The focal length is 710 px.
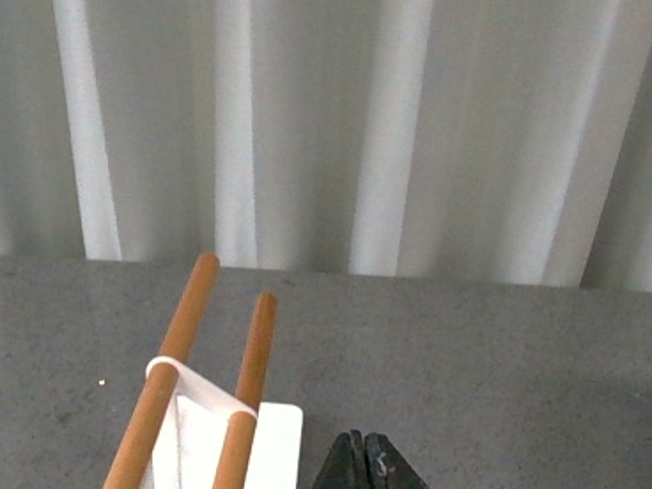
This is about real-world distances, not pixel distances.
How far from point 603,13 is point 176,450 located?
0.491 metres

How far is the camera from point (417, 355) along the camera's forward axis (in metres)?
0.613

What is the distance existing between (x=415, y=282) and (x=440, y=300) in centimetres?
4.1

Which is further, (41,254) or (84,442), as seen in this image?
(41,254)

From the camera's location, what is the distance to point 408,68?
62.6 centimetres

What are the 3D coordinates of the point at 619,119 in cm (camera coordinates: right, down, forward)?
(26.3, -11.1, 66.3)

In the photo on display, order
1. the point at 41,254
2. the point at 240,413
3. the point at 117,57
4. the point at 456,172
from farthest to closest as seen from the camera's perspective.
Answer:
the point at 41,254 → the point at 456,172 → the point at 117,57 → the point at 240,413

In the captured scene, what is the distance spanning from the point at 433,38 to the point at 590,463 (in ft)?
1.179

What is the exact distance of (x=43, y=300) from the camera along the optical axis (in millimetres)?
657

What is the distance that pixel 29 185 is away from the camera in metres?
0.722

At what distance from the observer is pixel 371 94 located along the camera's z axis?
652mm

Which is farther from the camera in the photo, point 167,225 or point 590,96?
point 167,225

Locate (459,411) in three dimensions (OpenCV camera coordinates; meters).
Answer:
(0.104, 0.130, 0.546)

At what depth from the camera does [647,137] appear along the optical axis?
2.292 ft

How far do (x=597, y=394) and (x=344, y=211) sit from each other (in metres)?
0.292

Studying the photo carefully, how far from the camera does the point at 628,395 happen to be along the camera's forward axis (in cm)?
57.8

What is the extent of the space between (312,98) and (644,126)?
0.315 metres

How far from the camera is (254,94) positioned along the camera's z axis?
0.633 m

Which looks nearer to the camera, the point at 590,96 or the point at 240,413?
the point at 240,413

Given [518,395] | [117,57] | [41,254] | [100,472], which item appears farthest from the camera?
[41,254]

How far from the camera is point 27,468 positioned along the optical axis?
45.8 cm

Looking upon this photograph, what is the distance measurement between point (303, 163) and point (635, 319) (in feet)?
1.158

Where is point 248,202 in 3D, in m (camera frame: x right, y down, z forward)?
(-0.076, -0.040, 0.696)
